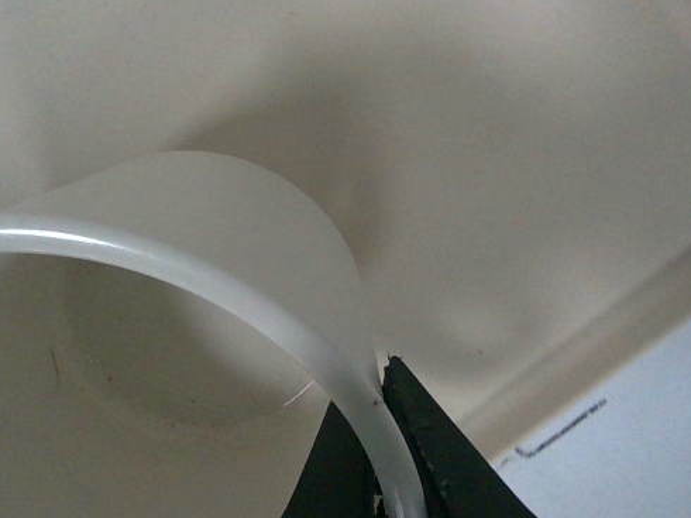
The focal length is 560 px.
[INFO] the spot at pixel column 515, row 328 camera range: 192 mm
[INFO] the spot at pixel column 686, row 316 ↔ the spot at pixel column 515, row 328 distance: 58 mm
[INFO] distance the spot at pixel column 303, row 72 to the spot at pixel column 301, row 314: 113 mm
